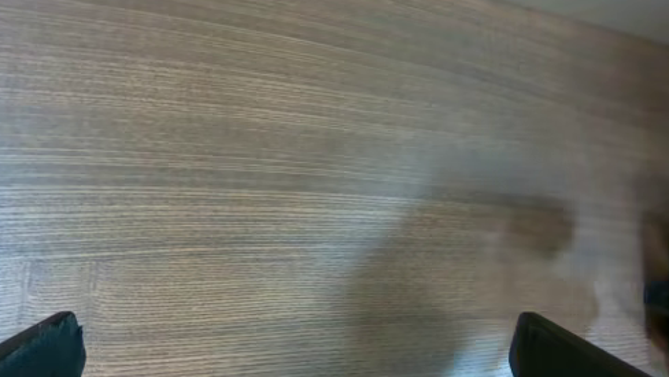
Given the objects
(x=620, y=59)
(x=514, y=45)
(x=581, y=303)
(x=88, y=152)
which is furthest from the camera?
(x=620, y=59)

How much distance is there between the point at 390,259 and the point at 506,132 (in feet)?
0.637

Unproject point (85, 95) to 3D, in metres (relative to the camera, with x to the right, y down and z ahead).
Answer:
(-0.172, -0.064, 0.292)

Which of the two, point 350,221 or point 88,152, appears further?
point 350,221

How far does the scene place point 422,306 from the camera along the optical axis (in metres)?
0.365

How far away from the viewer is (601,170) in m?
0.503

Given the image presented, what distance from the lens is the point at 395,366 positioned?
34.2 cm

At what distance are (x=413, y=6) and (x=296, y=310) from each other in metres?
0.316

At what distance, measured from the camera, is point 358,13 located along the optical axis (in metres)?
0.413

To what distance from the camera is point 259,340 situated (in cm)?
30.3

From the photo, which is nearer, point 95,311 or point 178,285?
point 95,311

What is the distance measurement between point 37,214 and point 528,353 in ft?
0.924

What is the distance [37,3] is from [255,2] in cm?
16.3

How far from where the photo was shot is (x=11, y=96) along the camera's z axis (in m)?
0.272

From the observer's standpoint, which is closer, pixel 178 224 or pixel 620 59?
pixel 178 224

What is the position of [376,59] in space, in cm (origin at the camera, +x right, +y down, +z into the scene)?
(3.8, -11.8, 40.9)

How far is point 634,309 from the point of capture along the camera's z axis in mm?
468

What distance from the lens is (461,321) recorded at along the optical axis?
37.6 centimetres

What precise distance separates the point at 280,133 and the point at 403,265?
0.145 meters

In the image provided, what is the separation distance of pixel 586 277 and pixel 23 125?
0.497 meters

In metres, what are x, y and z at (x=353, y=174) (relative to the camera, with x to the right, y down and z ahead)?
(0.014, -0.011, 0.368)

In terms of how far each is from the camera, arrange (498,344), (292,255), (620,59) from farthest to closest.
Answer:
1. (620,59)
2. (498,344)
3. (292,255)

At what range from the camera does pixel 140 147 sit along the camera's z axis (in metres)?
0.300
